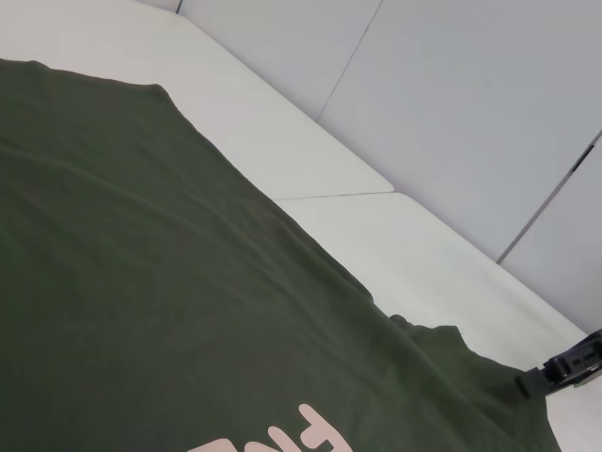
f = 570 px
Question: How far apart, point to point, are point x=21, y=342 and point x=34, y=436?
[A] 3.8 cm
[B] 5.9 cm
Answer: B

Question: Looking at this photo, what's the depth of point x=163, y=16?
[A] 171.9 cm
[B] 101.4 cm
[C] 291.4 cm
[D] 493.9 cm
Answer: B

Question: What depth would a depth sensor at the camera report for point x=275, y=255?
[A] 51.6 cm
[B] 25.6 cm
Answer: A

